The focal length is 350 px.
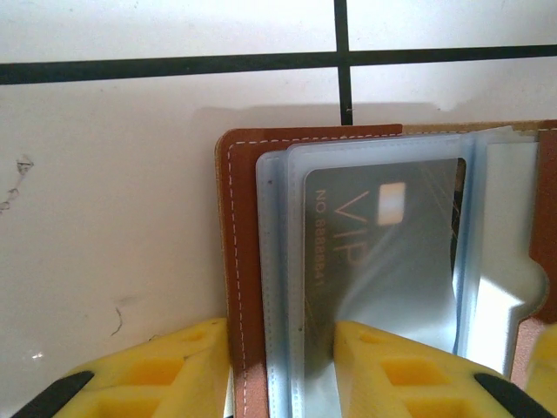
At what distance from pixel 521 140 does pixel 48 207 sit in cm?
12.4

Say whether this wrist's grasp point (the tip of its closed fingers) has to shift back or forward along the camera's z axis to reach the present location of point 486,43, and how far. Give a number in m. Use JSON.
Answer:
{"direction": "forward", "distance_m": 0.019}

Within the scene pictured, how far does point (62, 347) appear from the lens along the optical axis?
81 mm

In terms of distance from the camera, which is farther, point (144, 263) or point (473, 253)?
point (473, 253)

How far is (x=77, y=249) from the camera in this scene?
0.08m

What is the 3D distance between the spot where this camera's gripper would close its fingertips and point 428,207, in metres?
0.05

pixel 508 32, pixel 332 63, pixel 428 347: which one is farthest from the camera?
pixel 508 32

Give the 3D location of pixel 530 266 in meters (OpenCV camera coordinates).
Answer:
(0.079, 0.017, 0.107)

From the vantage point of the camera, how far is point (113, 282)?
0.08 meters

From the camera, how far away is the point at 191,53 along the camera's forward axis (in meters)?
0.08

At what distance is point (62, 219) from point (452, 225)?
103 mm

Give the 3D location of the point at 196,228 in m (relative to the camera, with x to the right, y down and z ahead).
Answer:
(-0.021, 0.004, 0.088)

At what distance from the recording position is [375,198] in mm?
88

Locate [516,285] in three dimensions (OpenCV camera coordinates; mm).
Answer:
(75, 23, 107)

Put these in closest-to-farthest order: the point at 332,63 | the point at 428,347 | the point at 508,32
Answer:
the point at 428,347 → the point at 332,63 → the point at 508,32

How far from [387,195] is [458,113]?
4.9 centimetres

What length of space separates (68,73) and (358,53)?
0.07m

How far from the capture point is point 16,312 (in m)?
0.08

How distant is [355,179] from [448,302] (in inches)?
2.17

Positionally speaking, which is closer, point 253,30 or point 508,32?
point 253,30

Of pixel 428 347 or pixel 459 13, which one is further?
pixel 459 13

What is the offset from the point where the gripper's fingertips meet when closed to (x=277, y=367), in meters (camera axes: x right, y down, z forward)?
(-0.001, 0.008, -0.002)

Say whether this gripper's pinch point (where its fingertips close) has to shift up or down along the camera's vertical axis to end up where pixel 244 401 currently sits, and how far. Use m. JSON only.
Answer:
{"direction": "down", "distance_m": 0.018}

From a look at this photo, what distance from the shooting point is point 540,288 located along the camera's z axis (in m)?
0.11

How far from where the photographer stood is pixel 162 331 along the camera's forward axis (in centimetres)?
9.0

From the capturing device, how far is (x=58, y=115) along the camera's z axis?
0.236ft
